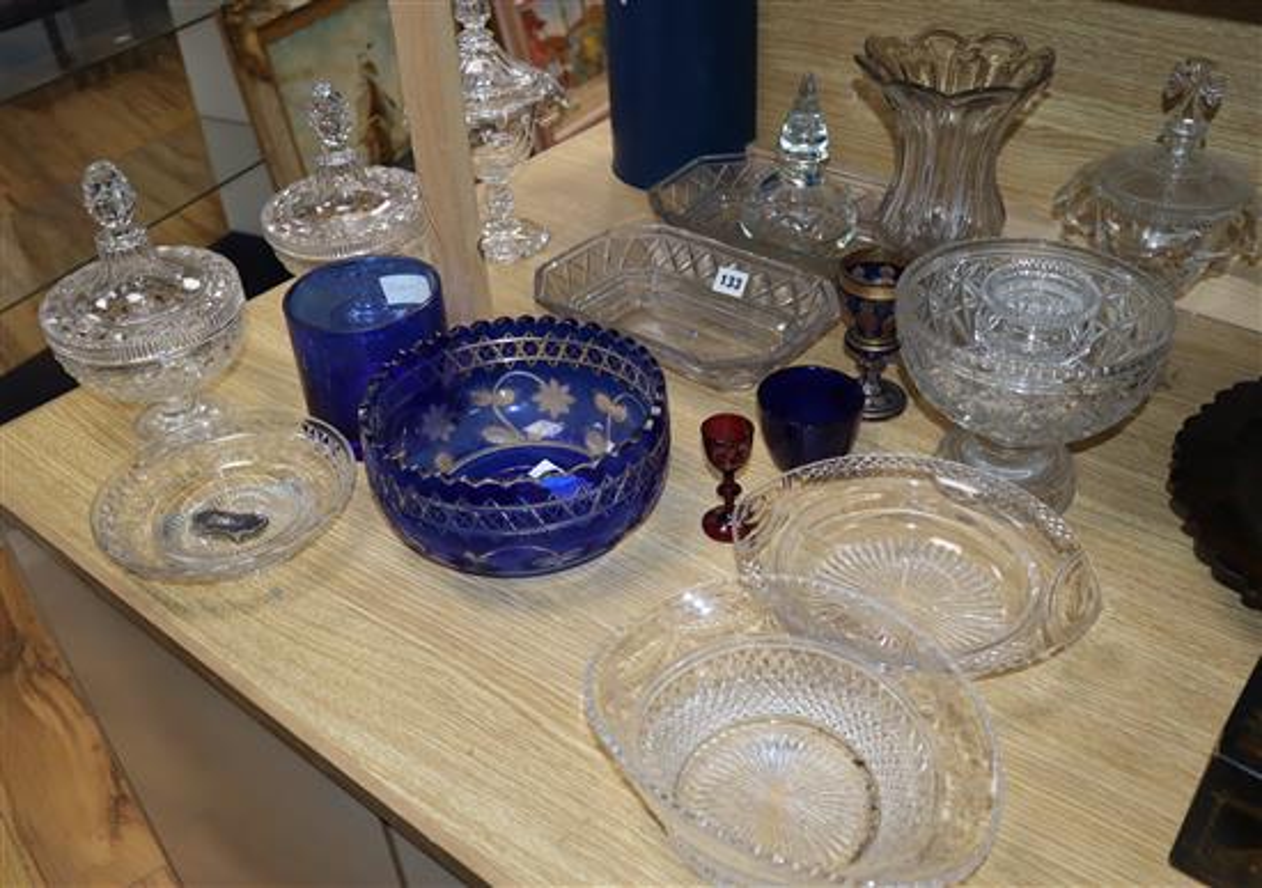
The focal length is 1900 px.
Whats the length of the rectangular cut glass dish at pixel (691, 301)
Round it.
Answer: Around 0.2 m long.
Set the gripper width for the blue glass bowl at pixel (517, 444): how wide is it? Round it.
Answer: About 0.2 m.
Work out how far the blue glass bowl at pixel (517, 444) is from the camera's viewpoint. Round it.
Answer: Roughly 1.4 m from the viewpoint.
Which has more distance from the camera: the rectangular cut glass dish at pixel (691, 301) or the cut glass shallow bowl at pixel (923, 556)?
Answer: The rectangular cut glass dish, it's more distant.
